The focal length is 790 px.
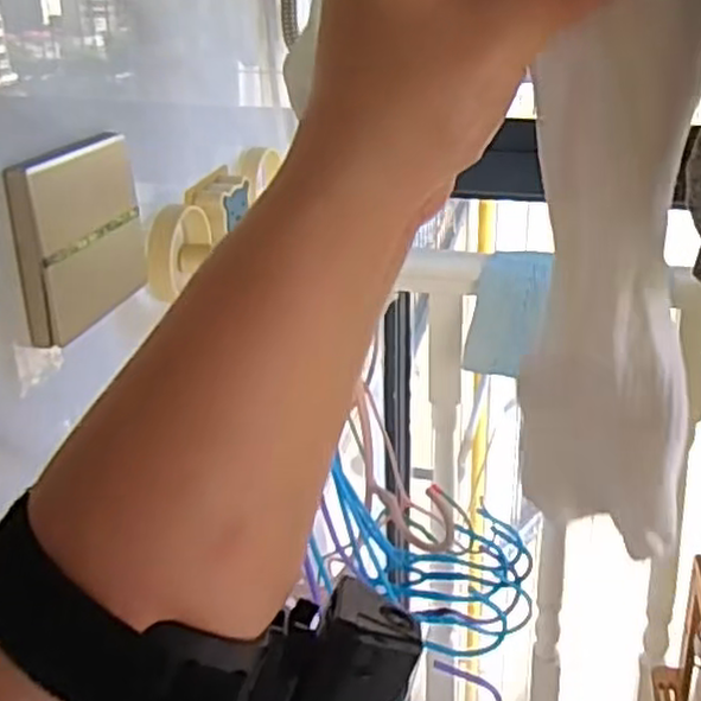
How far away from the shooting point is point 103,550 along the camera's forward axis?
0.21 metres

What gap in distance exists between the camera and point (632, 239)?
255 mm

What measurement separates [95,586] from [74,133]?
0.920ft

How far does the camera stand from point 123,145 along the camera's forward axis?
43.4 centimetres

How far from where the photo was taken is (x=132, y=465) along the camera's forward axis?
211 millimetres

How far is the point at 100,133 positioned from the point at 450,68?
29.1cm

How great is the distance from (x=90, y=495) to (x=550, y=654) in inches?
49.99

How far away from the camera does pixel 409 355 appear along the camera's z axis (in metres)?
1.28

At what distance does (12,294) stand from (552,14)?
28.2 cm

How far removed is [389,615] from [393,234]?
0.12m

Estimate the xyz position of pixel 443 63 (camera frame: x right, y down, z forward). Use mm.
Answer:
(24, -74, 193)

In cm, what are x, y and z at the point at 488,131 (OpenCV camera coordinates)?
(3.8, -6.1, 20.7)

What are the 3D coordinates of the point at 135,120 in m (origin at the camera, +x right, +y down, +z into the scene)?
(-0.119, -0.133, 0.455)

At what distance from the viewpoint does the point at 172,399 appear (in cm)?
21.2

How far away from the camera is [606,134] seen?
0.780 feet

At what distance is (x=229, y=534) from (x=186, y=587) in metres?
0.01

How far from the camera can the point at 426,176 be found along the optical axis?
0.676ft

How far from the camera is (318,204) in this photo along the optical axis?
202 mm
